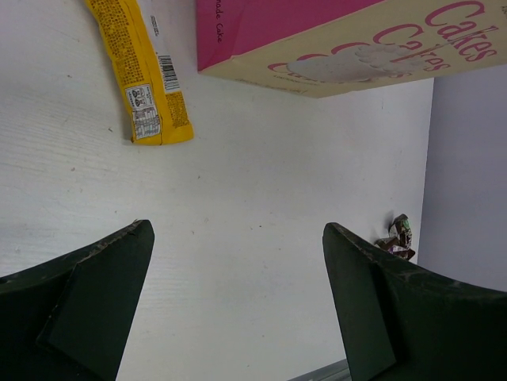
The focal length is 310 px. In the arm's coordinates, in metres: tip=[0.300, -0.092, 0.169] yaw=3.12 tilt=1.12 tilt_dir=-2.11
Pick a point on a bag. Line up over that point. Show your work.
Bag: at (150, 79)
Going straight down, the gripper lands at: (112, 215)
Error right in the image ≈ 0.020 m
Error up in the image ≈ 0.111 m
Image right, in the arm's axes = (cos(yaw), sin(yaw)) = (cos(3.12), sin(3.12)) = (-1.000, 0.022)
Image up, in the arm's axes = (-sin(yaw), cos(yaw)) = (-0.022, -1.000)
Move = error right · image right + error up · image up = 0.020 · (-1.000, 0.022) + 0.111 · (-0.022, -1.000) = (-0.022, -0.111) m
Goal = tip + move = (0.300, -0.092) + (-0.022, -0.111) = (0.278, -0.203) m
Length of the move = √((-0.022)² + (-0.111)²) = 0.113 m
Lined up to begin with (within 0.02 m)? 0.113 ≥ 0.02, so no
